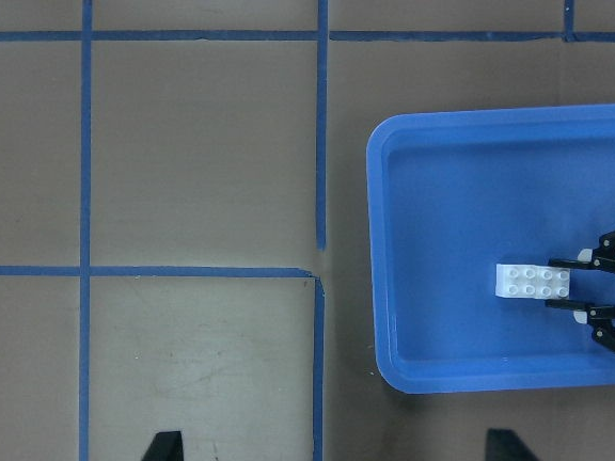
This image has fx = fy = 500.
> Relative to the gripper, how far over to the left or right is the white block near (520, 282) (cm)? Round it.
My estimate is 20 cm right.
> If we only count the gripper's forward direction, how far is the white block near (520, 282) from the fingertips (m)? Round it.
The white block near (520, 282) is 0.32 m ahead.
